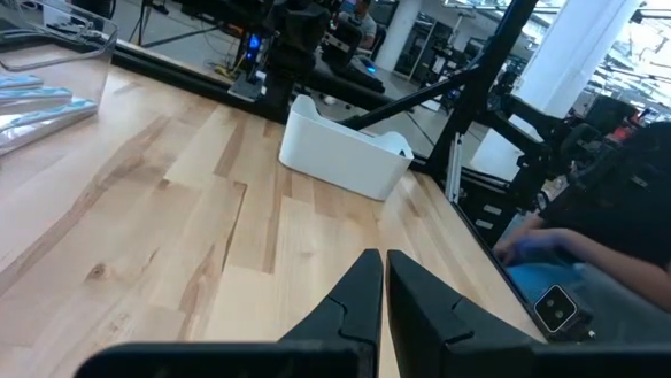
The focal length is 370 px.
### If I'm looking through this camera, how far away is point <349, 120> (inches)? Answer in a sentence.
From where the picture was taken, point <349, 120> is about 28.9 inches away.

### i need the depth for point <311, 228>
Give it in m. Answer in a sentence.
The distance from the camera to point <311, 228> is 0.436 meters.

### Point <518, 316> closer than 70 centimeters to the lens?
yes

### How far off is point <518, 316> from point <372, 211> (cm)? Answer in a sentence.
The distance of point <372, 211> from point <518, 316> is about 22.9 centimeters.

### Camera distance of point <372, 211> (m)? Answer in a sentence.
Point <372, 211> has a depth from the camera of 0.533 meters.

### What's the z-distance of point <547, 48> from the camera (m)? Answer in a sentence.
From the viewpoint of this photo, point <547, 48> is 2.618 meters away.

